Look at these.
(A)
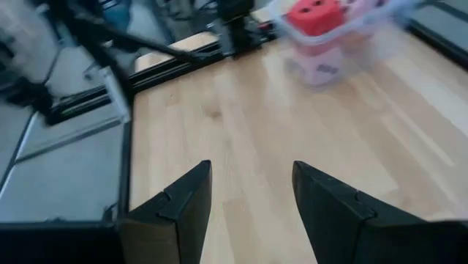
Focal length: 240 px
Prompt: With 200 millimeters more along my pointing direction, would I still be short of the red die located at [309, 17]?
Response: Yes

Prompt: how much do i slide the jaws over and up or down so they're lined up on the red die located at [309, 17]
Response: Right 124 millimeters, up 96 millimeters

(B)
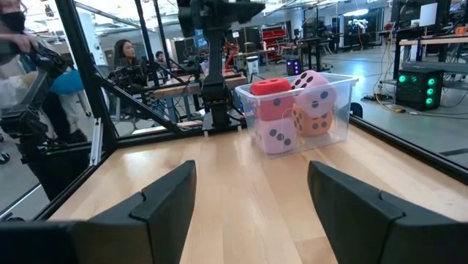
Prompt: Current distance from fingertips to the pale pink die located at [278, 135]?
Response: Roughly 435 millimeters

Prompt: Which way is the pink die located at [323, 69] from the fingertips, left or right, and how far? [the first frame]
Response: Right 175 millimeters

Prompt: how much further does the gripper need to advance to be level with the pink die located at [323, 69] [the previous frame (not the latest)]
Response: Roughly 407 millimeters

